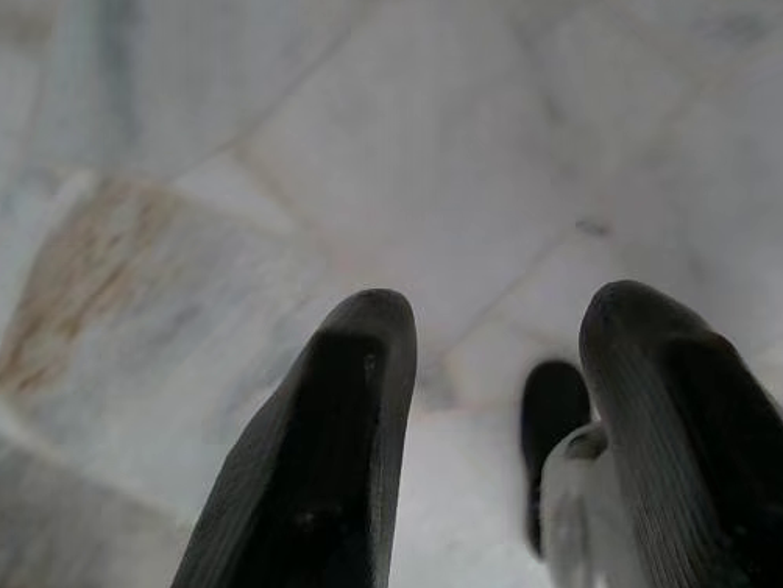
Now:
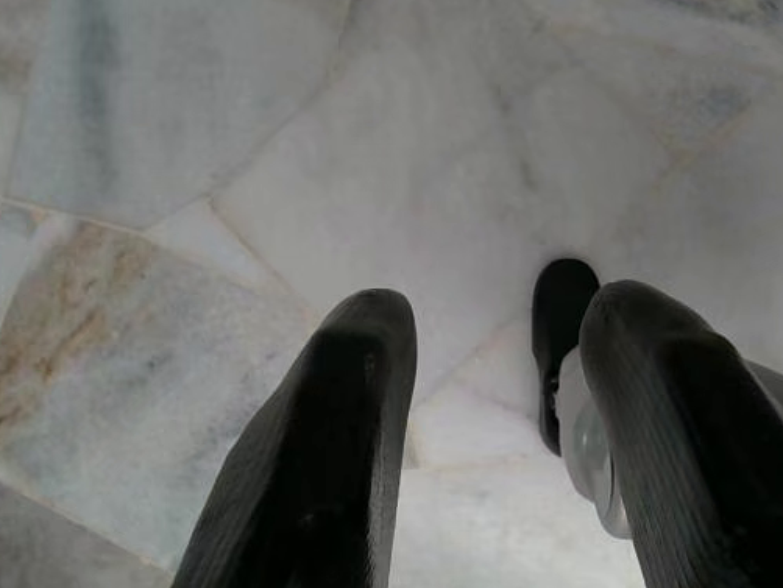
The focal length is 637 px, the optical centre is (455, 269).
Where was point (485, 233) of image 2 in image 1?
[513, 168]
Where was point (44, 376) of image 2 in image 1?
[69, 336]
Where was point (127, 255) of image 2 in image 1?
[152, 208]
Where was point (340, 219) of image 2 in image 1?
[368, 162]
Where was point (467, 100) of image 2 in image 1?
[489, 40]
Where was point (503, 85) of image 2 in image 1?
[524, 23]
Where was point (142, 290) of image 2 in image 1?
[168, 244]
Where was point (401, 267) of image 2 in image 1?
[431, 206]
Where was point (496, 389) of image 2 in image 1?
[531, 323]
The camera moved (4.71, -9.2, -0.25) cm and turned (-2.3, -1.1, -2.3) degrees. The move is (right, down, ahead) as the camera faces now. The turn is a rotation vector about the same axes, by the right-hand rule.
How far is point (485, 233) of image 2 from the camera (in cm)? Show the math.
Match in image 1: (513, 168)
Lens distortion: small
Corrected for the turn = (513, 168) rotated by (2.3, 1.1, 2.3) degrees = (530, 144)
Disparity in y = 144 - 233 = -89 px
Pixels from centre = 144 - 269 = -125 px
Depth = (focal length * move down - pixels from centre * move ahead) / disparity = (637 * (-9.2) - (-125) * (-0.25)) / (-89) = (-5860.4 - 31.25) / (-89) = -5891.65 / (-89) = 66.2 cm
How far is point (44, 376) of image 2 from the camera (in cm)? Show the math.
Match in image 1: (69, 336)
Lens distortion: small
Corrected for the turn = (69, 336) rotated by (2.3, 1.1, 2.3) degrees = (85, 295)
Disparity in y = 295 - 376 = -81 px
Pixels from centre = 295 - 269 = 26 px
Depth = (focal length * move down - pixels from centre * move ahead) / disparity = (637 * (-9.2) - 26 * (-0.25)) / (-81) = (-5860.4 - (-6.5)) / (-81) = -5853.9 / (-81) = 72.3 cm
